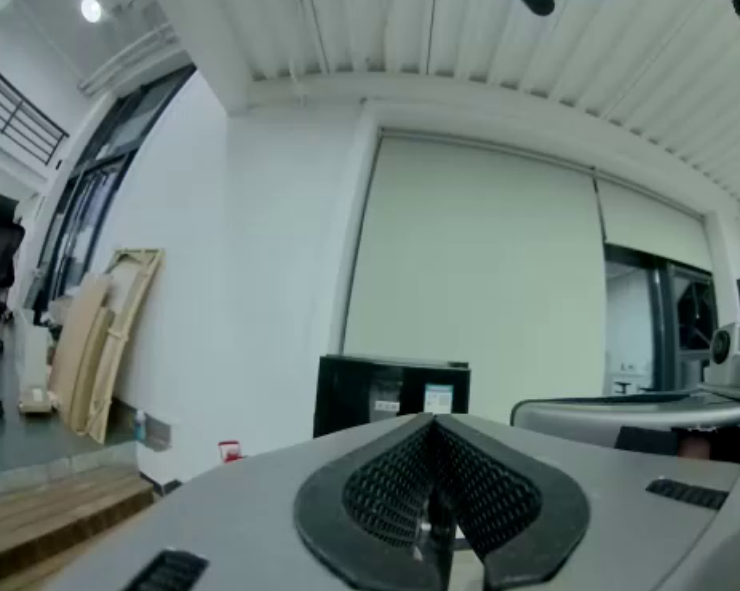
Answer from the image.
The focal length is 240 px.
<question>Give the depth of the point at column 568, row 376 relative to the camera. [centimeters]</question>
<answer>Looks like 112 cm.</answer>
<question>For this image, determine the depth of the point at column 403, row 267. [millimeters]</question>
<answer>About 1369 mm.</answer>
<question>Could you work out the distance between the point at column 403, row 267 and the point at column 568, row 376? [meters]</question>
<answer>1.23 m or so.</answer>
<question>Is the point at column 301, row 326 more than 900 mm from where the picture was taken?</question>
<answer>yes</answer>
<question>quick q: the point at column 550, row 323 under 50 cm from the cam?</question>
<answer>no</answer>
